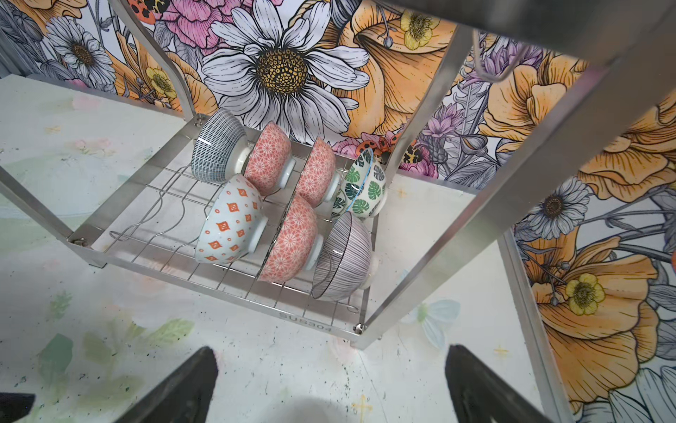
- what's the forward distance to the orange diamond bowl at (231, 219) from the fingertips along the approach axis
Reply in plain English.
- Roughly 176 mm ahead of the tips.
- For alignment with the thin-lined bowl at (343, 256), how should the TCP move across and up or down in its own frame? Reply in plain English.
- It's 16 mm right and 55 mm down in the gripper's frame.
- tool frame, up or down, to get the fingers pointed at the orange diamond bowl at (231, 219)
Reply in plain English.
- Move the gripper down.
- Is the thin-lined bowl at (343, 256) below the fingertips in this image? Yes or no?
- No.
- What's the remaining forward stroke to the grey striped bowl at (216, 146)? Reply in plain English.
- I'd say 288 mm.
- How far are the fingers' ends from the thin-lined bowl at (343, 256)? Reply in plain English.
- It's 159 mm.
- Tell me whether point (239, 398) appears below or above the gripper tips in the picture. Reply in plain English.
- Point (239, 398) appears below the gripper tips in the picture.
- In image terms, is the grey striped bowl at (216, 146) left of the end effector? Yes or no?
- yes
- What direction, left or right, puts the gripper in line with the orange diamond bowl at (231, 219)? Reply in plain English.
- Confirmed: left.
